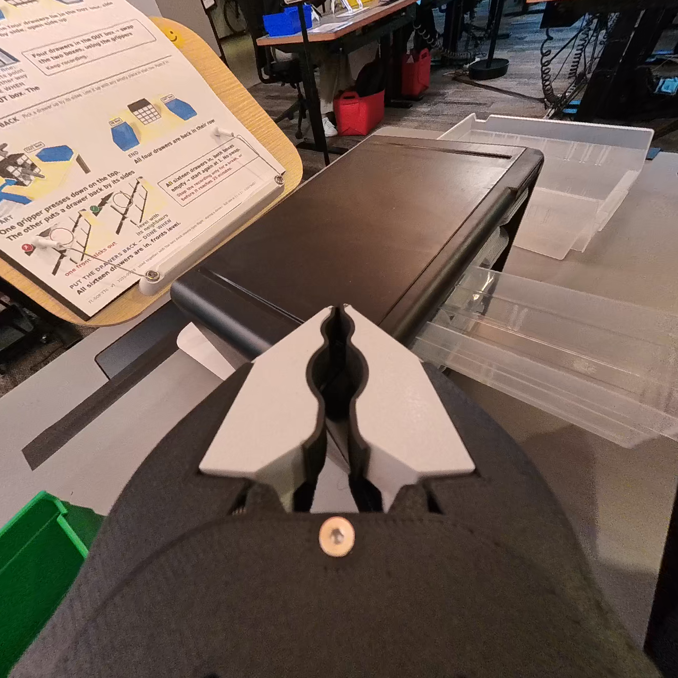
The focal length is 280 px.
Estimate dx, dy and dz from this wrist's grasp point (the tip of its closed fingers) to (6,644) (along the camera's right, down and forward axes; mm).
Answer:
(-292, 284, 98)

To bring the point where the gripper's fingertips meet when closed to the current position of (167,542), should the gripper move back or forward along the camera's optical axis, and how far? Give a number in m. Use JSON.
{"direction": "back", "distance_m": 0.100}

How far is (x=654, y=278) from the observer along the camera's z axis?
0.387m

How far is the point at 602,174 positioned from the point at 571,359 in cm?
48.4

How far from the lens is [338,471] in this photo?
1.013 ft

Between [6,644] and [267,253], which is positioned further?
[6,644]

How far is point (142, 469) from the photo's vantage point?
6.4 cm

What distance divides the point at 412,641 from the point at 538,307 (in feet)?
0.779

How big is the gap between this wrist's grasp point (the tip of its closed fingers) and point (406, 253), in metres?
0.058

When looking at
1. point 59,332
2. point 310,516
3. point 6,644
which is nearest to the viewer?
point 310,516

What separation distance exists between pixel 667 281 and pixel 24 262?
0.721 m

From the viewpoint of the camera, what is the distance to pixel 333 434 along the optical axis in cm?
15.4

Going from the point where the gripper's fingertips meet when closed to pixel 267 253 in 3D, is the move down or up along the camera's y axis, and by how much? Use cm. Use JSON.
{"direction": "up", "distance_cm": 4.3}

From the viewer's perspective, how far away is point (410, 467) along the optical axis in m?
0.064

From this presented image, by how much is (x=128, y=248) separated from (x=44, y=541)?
0.905 feet

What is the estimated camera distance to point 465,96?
8.936ft

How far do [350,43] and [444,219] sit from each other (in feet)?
8.452

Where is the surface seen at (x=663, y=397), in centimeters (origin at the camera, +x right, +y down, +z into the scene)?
(19.0, 3.4, 16.6)

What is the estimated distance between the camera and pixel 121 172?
0.286 m

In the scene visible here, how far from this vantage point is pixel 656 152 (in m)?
0.551

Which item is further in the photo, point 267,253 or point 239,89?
point 239,89

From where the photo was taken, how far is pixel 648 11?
5.432 ft

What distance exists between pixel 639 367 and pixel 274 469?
0.778 ft

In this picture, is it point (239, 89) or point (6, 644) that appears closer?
point (6, 644)

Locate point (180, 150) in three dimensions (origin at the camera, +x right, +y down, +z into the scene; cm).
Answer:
(-17.6, -20.9, 31.6)

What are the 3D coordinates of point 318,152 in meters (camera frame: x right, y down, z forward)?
(-0.182, -1.646, 2.509)

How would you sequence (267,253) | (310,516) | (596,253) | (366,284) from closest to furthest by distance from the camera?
1. (310,516)
2. (366,284)
3. (267,253)
4. (596,253)
